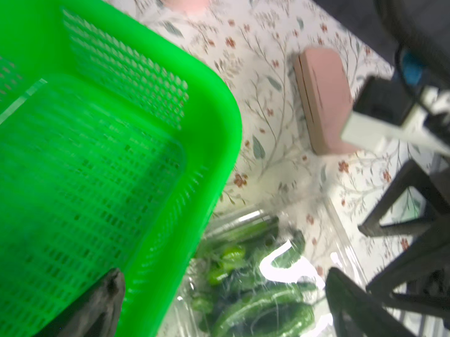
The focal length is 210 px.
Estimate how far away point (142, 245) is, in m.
0.220
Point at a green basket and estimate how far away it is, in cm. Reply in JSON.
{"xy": [83, 127], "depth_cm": 24.1}
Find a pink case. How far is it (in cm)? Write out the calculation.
Position in the image: (325, 91)
Edges: (314, 48), (339, 153)
Apparent span = sqrt((339 - 314)^2 + (153 - 48)^2) = 108 px
True span: about 16.2 cm
Depth = focal length * true span / apparent span = 210 * 16.2 / 108 = 31.5 cm
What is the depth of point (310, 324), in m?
0.201
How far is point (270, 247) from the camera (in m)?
0.229
